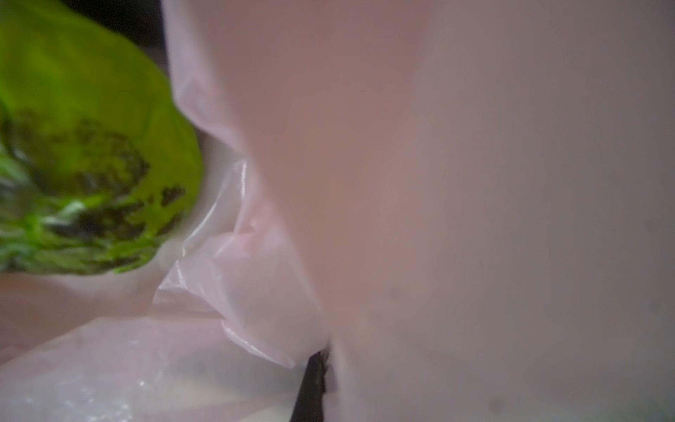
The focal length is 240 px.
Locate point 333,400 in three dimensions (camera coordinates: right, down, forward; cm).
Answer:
(0.3, 4.7, 6.9)

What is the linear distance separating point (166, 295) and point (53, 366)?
4.3 cm

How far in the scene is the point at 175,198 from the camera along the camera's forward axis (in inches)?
3.04

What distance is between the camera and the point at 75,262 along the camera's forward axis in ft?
0.224

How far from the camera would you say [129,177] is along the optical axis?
66 millimetres

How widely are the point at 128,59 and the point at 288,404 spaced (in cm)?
12.7

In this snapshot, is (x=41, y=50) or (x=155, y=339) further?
(x=155, y=339)

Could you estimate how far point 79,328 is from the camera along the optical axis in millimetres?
83

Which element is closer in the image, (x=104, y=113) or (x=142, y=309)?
(x=104, y=113)

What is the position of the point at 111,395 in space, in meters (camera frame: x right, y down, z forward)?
(-0.074, 0.054, 0.082)

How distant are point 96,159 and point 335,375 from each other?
0.088 metres

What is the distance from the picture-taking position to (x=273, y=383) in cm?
10.1

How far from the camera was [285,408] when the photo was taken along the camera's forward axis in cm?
10.1

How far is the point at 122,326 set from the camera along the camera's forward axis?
8.4 centimetres

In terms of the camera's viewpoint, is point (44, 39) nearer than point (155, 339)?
Yes

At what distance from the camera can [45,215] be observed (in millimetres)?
56
